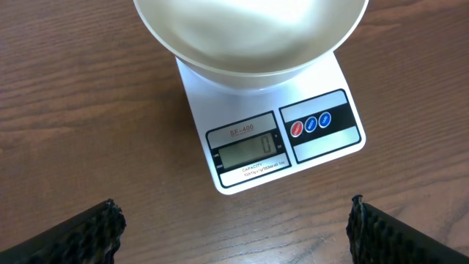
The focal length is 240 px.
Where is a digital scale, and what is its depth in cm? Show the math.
Pixel: (275, 131)
Edges: (197, 129), (346, 81)
Apparent span = √((346 − 197)² + (129 − 81)²) = 157 px
Actual span ≈ 15.0 cm
Depth = focal length × actual span / apparent span = 240 × 15.0 / 157 = 22.9 cm
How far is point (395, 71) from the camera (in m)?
0.256
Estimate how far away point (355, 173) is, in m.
0.235
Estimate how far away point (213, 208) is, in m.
0.228
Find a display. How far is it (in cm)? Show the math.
Pixel: (256, 147)
Edges: (221, 159), (273, 142)
Apparent span = √((273 − 221)² + (159 − 142)²) = 55 px
Actual span ≈ 5.1 cm
Depth = focal length × actual span / apparent span = 240 × 5.1 / 55 = 22.3 cm
